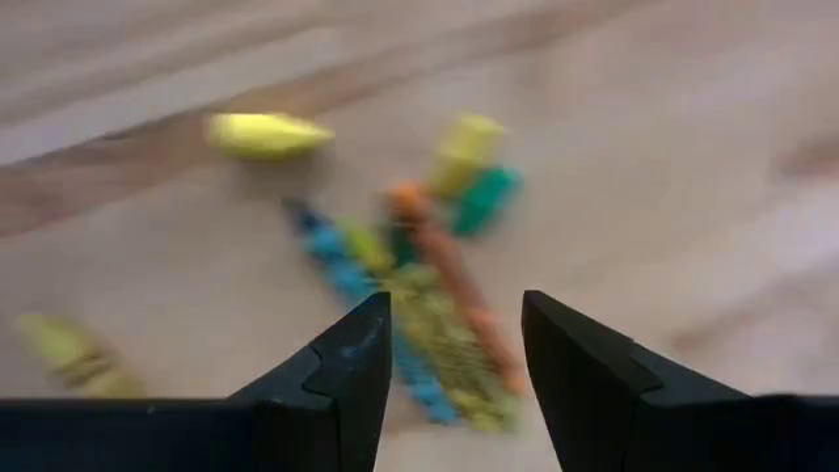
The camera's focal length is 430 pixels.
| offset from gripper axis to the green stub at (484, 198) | Right by 0.3 in and up by 0.9 in |
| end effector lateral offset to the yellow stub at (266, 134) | Left by 2.0 in |
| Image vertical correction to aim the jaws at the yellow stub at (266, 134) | Up |
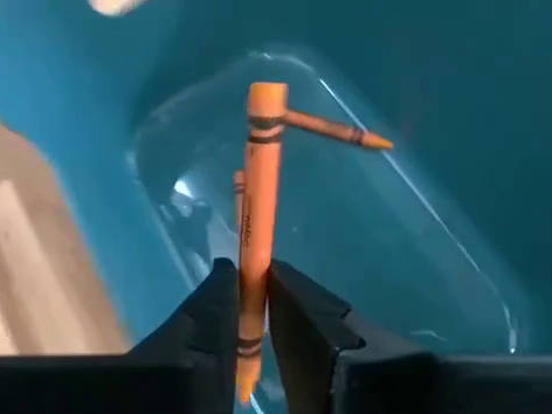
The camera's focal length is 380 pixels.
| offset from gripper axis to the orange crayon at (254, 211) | Left by 0.1 in and up by 0.9 in |
